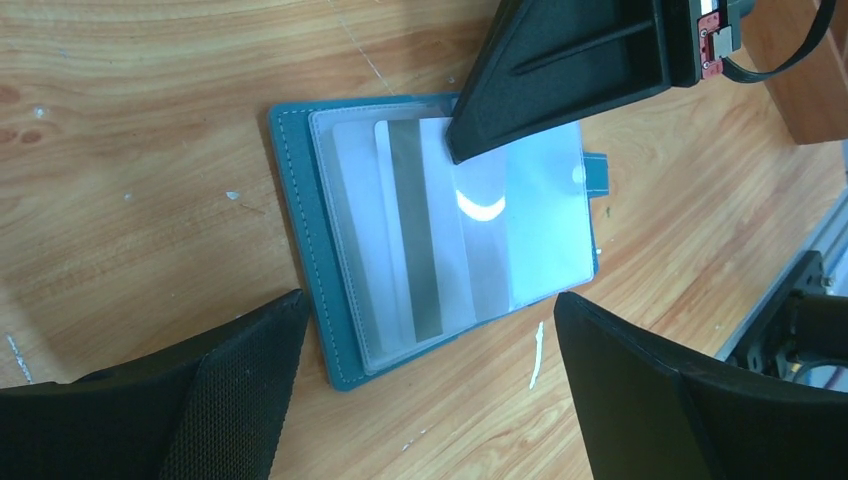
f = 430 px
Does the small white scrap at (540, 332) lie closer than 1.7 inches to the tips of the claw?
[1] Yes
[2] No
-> [2] No
